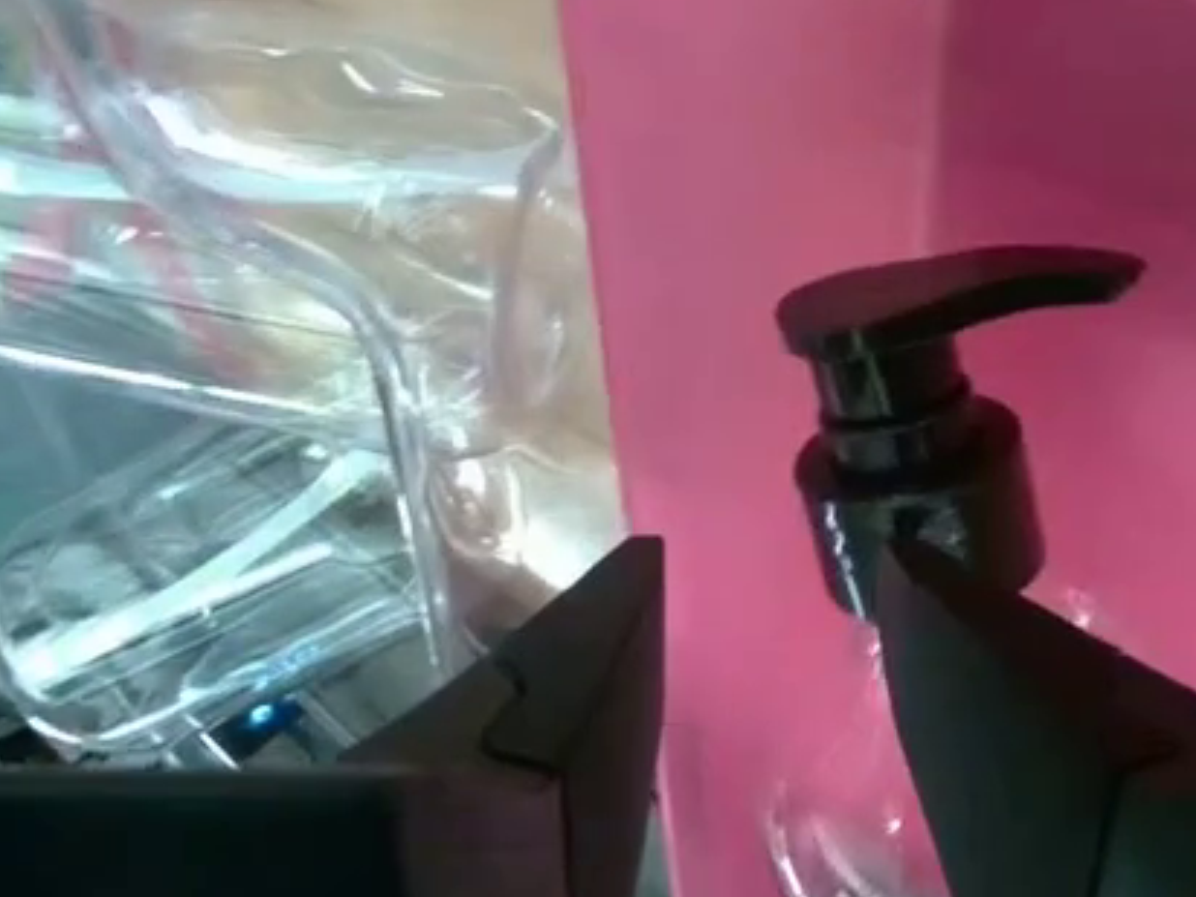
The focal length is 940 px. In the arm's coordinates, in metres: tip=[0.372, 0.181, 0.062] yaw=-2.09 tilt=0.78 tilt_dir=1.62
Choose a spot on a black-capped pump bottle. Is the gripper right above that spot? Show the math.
Black-capped pump bottle: at (936, 442)
Spot straight below the gripper: (999, 351)
Offset right in the image ≈ 0.009 m (measured parallel to the ground, though from here the point appears left of the landing spot)
Offset up in the image ≈ 0.015 m (measured parallel to the ground, though from here the point appears below the landing spot)
Image right, in the arm's axes = (cos(yaw), sin(yaw)) = (cos(-2.09), sin(-2.09)) = (-0.496, -0.868)
Image up, in the arm's axes = (-sin(yaw), cos(yaw)) = (0.868, -0.496)
Move = offset right * image right + offset up * image up = 0.009 * (-0.496, -0.868) + 0.015 * (0.868, -0.496) = (0.009, -0.015) m
New position = tip + move = (0.372, 0.181) + (0.009, -0.015) = (0.381, 0.166) m
Distance to move = sqrt(0.009^2 + (-0.015)^2) = 0.017 m
Lined up (within 0.02 m)? 0.017 < 0.02, so yes
